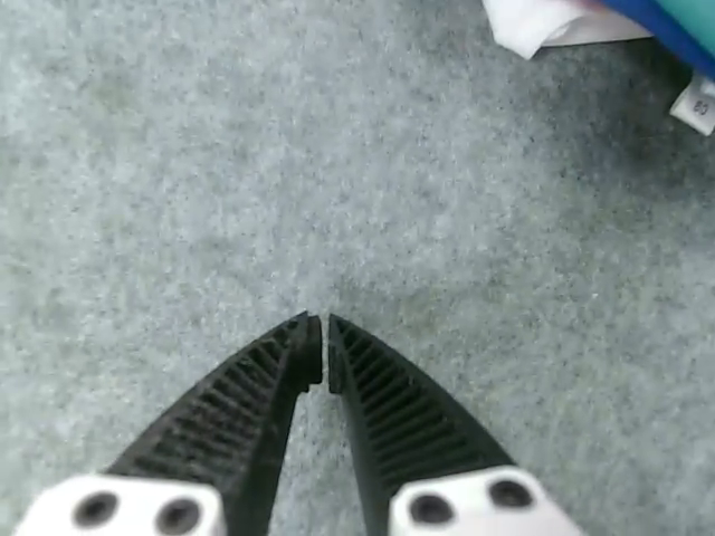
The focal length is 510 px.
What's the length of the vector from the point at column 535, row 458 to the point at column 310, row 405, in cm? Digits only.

6.4

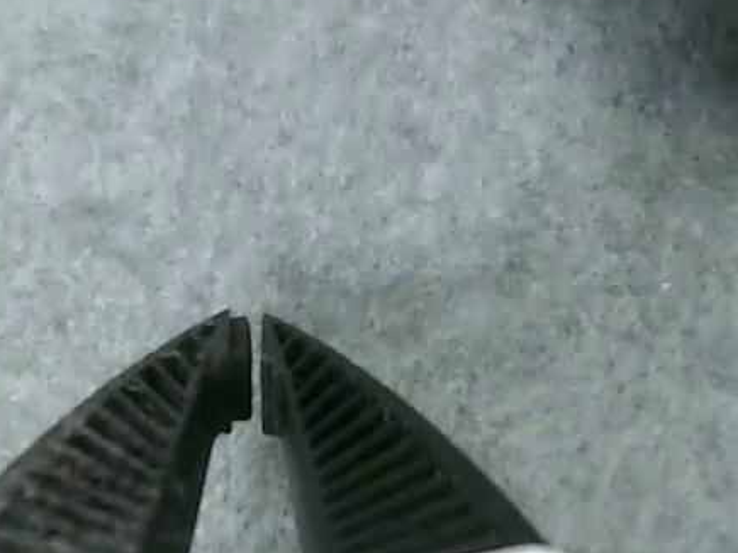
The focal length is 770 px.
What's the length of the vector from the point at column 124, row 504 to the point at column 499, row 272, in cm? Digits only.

8.2

